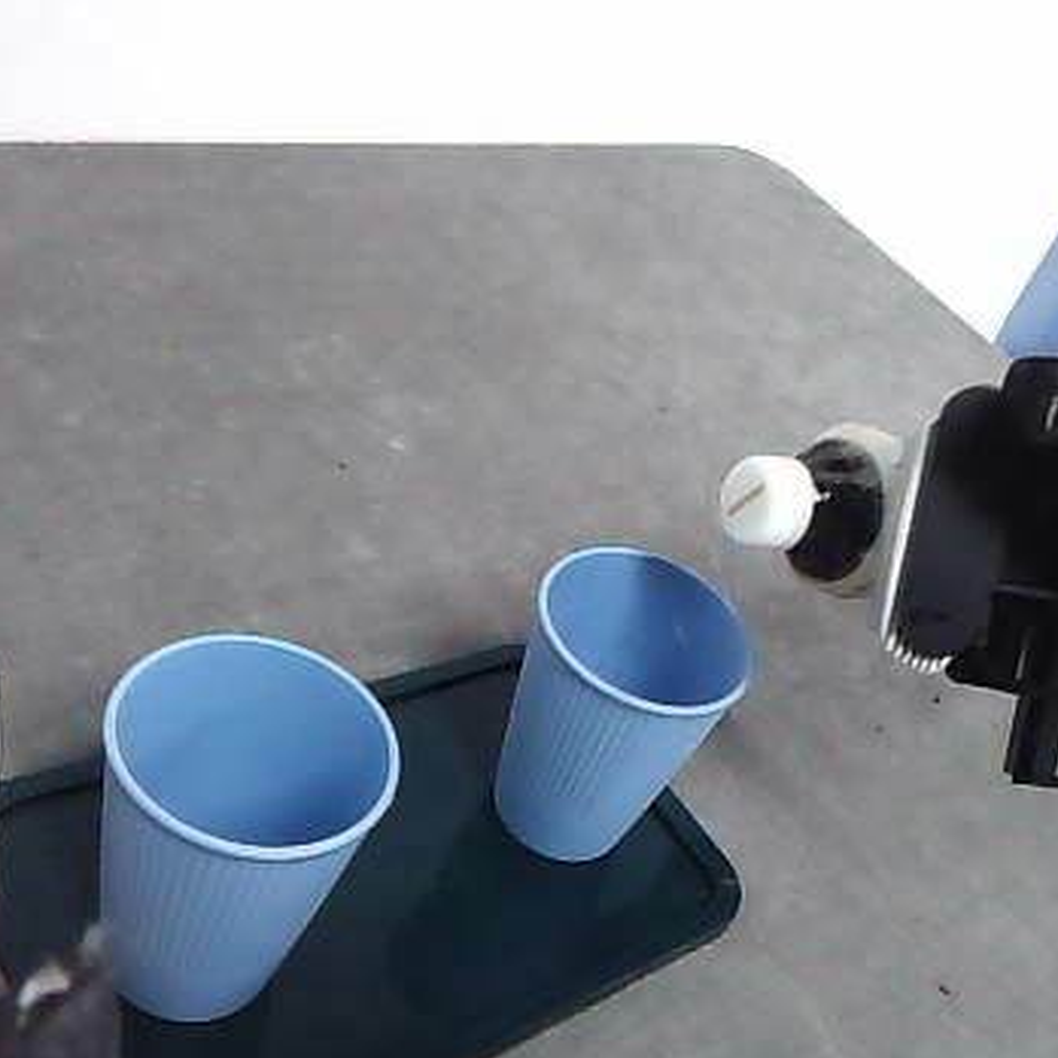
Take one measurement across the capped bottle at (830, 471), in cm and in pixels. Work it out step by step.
Physical span: about 5.0 cm
Endpoints: (787, 558), (855, 422)
Apparent span = sqrt((855 - 787)^2 + (558 - 422)^2) = 152 px
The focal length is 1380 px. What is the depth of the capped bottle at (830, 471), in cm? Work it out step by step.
Depth = focal length * physical span / apparent span = 1380 * 5.0 / 152 = 45.4 cm
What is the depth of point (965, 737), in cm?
69.6
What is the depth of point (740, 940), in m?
0.553
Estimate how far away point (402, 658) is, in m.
0.601
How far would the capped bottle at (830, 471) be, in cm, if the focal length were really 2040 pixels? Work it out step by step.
Depth = focal length * physical span / apparent span = 2040 * 5.0 / 152 = 67.1 cm
